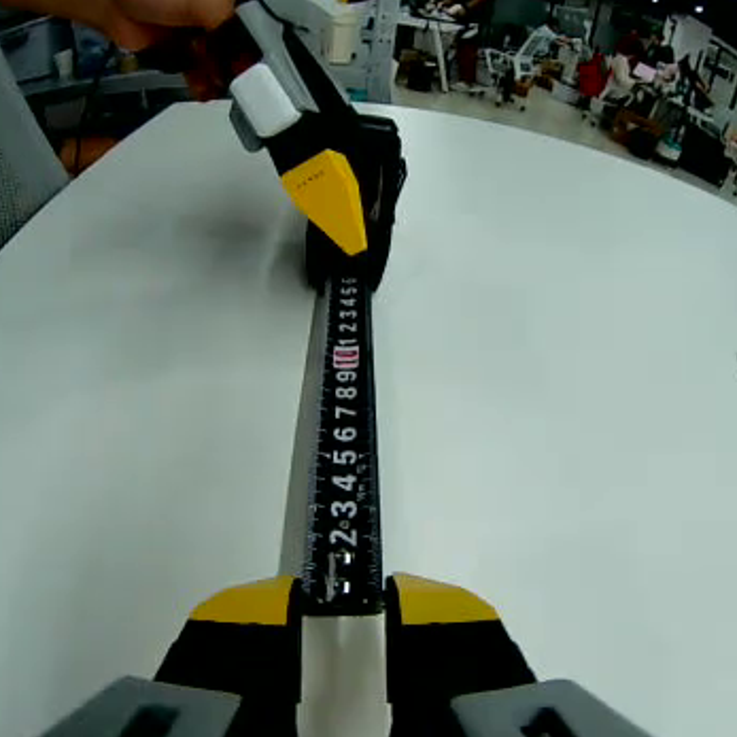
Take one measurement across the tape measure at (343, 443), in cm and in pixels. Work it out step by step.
True size ≈ 2.1 cm
Endpoints: (315, 443), (376, 443)
Apparent size = 376 − 315 = 61 px
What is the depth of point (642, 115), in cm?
332.2
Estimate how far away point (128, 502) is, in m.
0.15
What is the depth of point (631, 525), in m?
0.16
